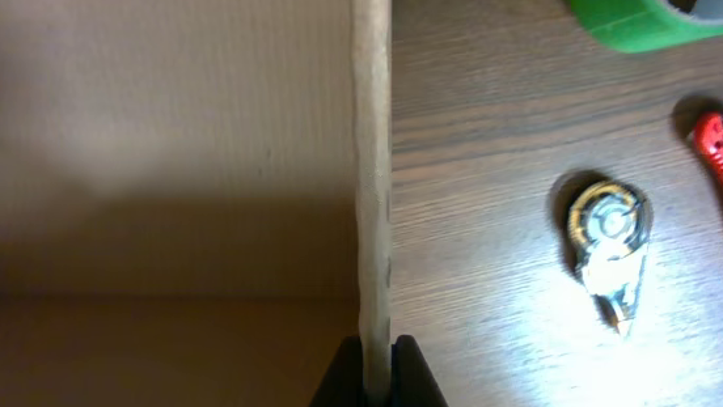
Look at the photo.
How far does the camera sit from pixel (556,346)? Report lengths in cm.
~26.3 centimeters
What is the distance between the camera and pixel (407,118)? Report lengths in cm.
~23.5 centimeters
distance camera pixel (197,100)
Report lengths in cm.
~16.9 centimeters
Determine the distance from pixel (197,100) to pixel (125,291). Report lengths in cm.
~9.4 centimeters
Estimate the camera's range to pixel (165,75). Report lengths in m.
~0.168 meters
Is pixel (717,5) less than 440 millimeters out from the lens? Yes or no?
yes
